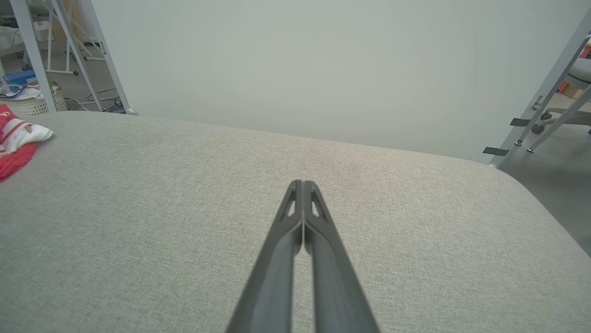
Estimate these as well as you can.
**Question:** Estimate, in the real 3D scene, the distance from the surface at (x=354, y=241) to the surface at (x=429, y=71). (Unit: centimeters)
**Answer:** 48.6cm

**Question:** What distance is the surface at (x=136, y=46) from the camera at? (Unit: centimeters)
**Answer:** 63.3cm

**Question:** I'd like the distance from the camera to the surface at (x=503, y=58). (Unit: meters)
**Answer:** 0.484m

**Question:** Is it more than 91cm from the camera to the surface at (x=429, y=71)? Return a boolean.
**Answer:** False

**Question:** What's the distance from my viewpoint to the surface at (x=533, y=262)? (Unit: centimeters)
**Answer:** 25.6cm

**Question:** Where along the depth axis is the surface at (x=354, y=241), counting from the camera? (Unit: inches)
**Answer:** 10.1in

